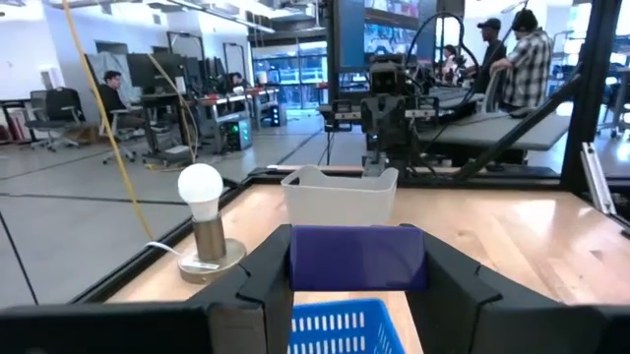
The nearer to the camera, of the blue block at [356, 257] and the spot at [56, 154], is the blue block at [356, 257].
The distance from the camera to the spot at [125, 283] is 0.43 m.
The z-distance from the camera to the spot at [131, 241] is 2.31 m.
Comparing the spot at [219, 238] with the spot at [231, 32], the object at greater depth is the spot at [231, 32].
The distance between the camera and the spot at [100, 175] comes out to 4.01 m.
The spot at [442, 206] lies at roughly 0.64 m from the camera.
